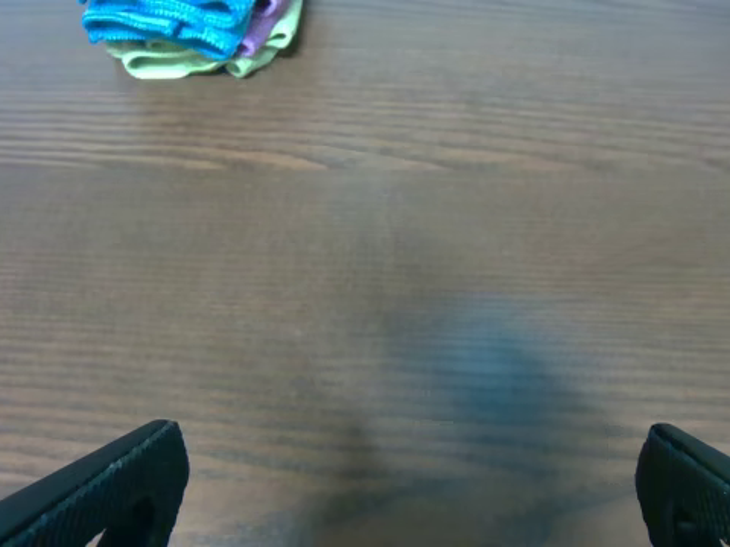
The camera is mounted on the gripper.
In this image, is the purple cloth at (250, 46) less than 200 mm from the tips of the fingers?
Answer: No.
Operator question: is the lime-green cloth at (155, 60) on the right of the gripper?
Answer: No.
What's the approach distance from the fingertips to the lime-green cloth at (155, 60)? A rough figure will do. Reply in plain English.
Answer: Close to 304 mm.
